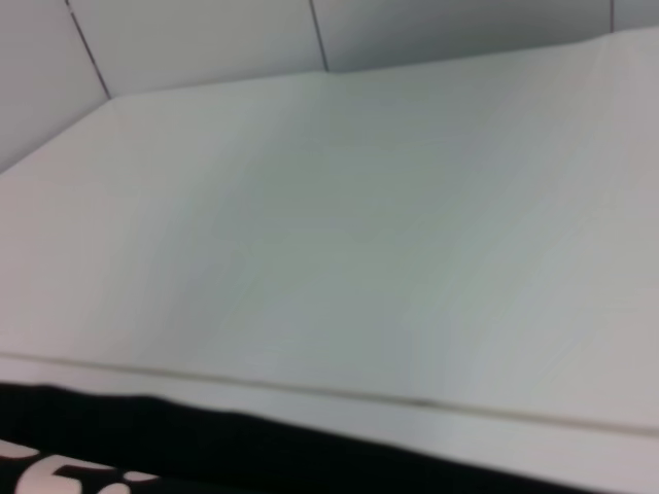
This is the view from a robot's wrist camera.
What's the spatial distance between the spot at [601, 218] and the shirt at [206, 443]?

32 cm

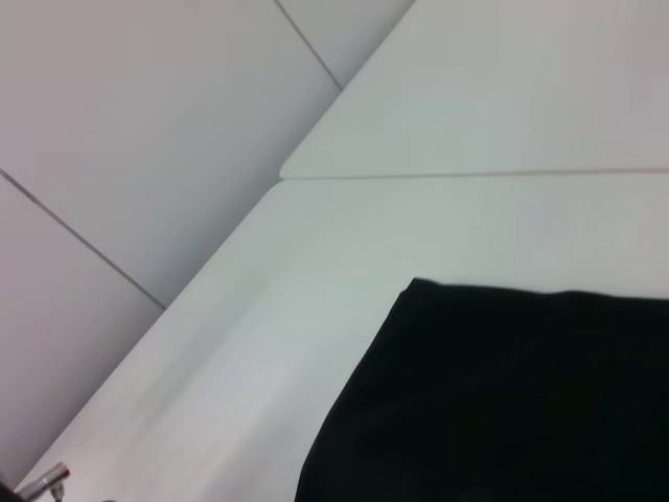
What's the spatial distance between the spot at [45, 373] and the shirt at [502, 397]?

62 cm

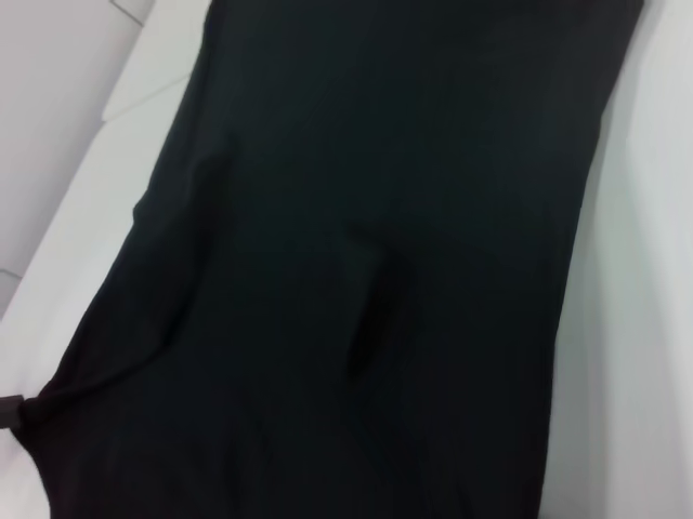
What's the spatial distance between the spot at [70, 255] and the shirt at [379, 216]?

46 cm

